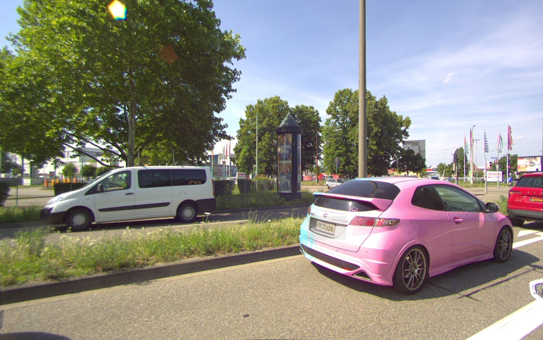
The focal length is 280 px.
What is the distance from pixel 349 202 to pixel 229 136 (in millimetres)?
16971

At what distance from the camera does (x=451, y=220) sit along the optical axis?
4.11m

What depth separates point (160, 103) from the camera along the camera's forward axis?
58.5 ft

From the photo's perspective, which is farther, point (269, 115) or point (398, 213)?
point (269, 115)

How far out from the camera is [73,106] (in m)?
13.2

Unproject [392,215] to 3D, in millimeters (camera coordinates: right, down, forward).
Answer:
(1479, 522, 3463)

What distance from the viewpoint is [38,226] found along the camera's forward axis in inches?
339

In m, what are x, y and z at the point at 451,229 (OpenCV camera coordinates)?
(2.54, 0.79, 3.98)

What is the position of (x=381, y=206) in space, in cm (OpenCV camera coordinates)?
(137, 42, 352)

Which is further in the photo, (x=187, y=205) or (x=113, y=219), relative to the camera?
(x=187, y=205)

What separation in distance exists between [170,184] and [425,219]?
25.9 ft

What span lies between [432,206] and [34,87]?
14.8 meters

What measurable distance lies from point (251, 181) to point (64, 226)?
22.0 meters

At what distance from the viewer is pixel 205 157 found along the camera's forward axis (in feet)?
67.5

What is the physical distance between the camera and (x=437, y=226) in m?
3.78

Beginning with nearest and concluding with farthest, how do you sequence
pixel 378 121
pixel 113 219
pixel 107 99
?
pixel 113 219 < pixel 107 99 < pixel 378 121

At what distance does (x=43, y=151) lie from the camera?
53.4 feet

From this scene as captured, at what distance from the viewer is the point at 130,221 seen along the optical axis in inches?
379

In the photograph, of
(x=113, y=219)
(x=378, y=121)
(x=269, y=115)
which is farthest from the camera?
(x=269, y=115)

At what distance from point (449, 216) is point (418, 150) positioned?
8014cm

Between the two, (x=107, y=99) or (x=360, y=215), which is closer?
(x=360, y=215)

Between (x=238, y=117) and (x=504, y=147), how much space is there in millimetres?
62887

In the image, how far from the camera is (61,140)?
1764 centimetres
